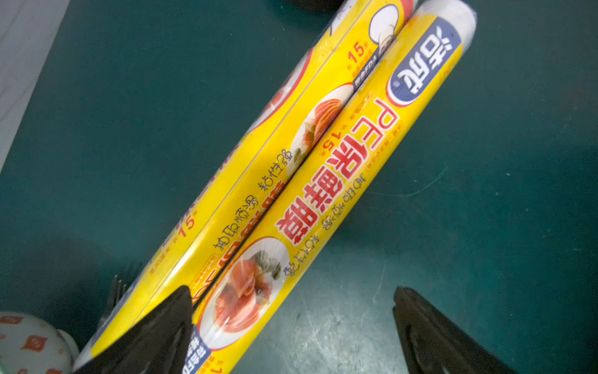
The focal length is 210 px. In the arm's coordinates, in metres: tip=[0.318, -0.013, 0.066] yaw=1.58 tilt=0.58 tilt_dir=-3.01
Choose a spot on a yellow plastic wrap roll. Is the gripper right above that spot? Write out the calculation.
Yellow plastic wrap roll: at (264, 270)
Going straight down, the gripper lands at: (299, 279)
Offset right in the image: about -0.019 m
Offset up in the image: about 0.006 m
Image right, in the arm's axes = (cos(yaw), sin(yaw)) = (cos(1.58), sin(1.58)) = (-0.009, 1.000)
Image up, in the arm's axes = (-sin(yaw), cos(yaw)) = (-1.000, -0.009)
Move = offset right * image right + offset up * image up = -0.019 * (-0.009, 1.000) + 0.006 * (-1.000, -0.009) = (-0.006, -0.019) m
New position = tip + move = (0.318, -0.013) + (-0.006, -0.019) = (0.312, -0.032) m
Distance to move = sqrt((-0.006)^2 + (-0.019)^2) = 0.01992 m
Lined up (within 0.02 m)? 0.01992 < 0.02, so yes
